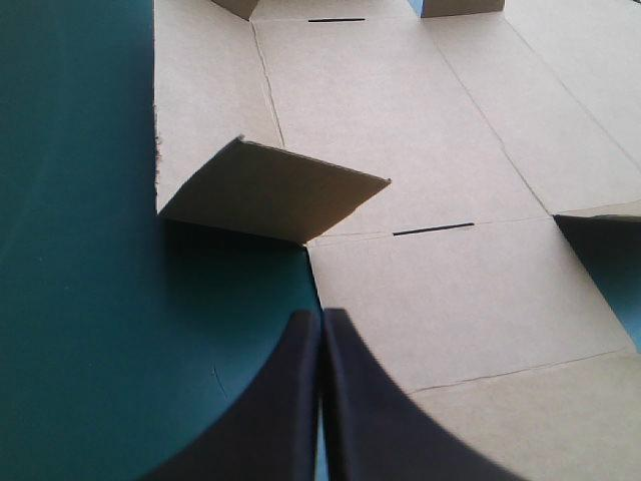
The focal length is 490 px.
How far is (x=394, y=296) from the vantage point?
318 mm

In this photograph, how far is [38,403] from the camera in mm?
251

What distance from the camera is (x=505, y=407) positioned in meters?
0.28

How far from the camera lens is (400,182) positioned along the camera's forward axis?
0.38 metres

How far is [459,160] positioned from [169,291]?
9.72 inches

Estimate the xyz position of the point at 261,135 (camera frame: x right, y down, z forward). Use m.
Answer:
(-0.043, -0.063, 0.390)

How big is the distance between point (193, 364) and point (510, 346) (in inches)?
7.47

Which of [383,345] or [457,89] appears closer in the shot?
[383,345]

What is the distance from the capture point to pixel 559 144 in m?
0.43

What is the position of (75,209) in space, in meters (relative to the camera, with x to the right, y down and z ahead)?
(-0.157, -0.004, 0.326)

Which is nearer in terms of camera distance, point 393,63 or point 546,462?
point 546,462

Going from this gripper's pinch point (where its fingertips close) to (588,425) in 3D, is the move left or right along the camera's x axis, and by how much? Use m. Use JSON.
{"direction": "right", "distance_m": 0.152}

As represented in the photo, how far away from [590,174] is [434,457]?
415 mm

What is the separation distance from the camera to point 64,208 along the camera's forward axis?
325 mm

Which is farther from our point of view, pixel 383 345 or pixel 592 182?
pixel 592 182

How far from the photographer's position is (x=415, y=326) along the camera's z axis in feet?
1.01

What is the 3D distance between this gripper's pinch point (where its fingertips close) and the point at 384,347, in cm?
18.6

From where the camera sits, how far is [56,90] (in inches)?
15.44

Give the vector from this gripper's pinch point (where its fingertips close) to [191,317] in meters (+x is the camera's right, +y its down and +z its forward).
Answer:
(-0.074, 0.028, 0.170)

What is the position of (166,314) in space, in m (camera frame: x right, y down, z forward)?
(-0.087, 0.057, 0.289)

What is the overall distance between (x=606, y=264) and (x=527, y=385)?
12.3 cm

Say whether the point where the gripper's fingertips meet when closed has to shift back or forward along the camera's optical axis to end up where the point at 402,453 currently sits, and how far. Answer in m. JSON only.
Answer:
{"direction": "back", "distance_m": 0.057}

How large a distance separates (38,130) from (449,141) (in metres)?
0.32

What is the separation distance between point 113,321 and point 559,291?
0.932ft

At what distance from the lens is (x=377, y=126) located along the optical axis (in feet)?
1.37
